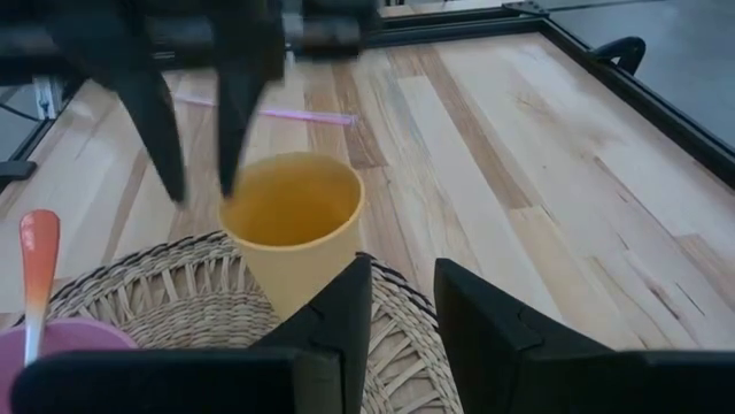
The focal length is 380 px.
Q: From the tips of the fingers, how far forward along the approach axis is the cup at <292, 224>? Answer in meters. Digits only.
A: 0.133
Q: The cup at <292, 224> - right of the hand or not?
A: no
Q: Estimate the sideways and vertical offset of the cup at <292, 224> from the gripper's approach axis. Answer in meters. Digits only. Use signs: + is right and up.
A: (-0.063, -0.041)
